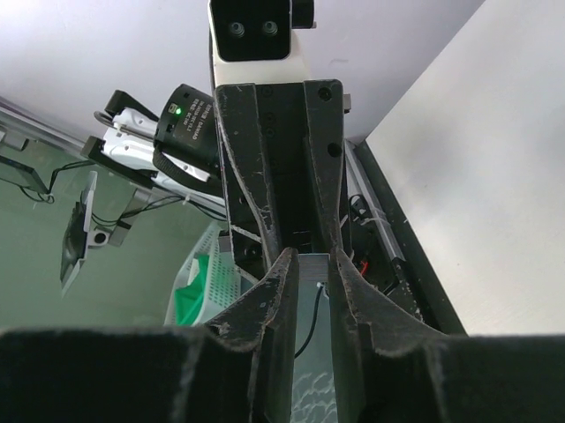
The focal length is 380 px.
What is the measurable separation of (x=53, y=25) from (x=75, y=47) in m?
0.040

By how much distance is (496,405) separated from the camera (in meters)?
0.029

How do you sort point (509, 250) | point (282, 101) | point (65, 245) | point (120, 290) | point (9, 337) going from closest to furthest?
point (9, 337), point (282, 101), point (509, 250), point (65, 245), point (120, 290)

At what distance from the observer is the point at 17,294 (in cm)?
96.5

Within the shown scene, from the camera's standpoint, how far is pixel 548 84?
0.423 meters

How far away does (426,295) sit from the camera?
45.7 cm

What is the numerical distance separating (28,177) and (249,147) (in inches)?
30.52

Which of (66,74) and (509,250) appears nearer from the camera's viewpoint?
(509,250)

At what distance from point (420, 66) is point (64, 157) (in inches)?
29.19

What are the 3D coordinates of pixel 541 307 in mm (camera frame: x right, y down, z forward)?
(241, 90, 329)

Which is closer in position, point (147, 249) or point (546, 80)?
point (546, 80)

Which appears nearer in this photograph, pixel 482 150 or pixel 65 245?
pixel 482 150

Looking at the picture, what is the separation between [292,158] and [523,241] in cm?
29.8

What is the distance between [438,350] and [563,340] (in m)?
0.012

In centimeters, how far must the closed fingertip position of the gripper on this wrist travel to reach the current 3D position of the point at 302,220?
6.9

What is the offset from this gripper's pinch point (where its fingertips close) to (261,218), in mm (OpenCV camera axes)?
(-22, -14, 28)

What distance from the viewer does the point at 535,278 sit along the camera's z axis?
0.345 meters

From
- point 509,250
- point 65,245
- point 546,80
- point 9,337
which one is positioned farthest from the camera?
point 65,245

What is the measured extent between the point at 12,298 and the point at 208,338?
114.2cm

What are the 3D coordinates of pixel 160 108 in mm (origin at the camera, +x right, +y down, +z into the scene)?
(-231, -197, 749)

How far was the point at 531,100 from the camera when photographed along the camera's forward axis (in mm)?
436

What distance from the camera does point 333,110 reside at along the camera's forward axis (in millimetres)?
201

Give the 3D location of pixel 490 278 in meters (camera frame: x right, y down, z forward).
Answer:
(0.224, 0.073, 0.387)

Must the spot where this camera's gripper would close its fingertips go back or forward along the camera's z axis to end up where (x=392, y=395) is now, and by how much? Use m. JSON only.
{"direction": "back", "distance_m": 0.105}

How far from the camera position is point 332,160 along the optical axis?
191 mm

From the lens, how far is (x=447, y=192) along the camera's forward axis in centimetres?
49.5

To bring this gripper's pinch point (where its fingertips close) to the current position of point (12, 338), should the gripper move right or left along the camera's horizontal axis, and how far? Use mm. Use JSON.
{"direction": "left", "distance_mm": 37}
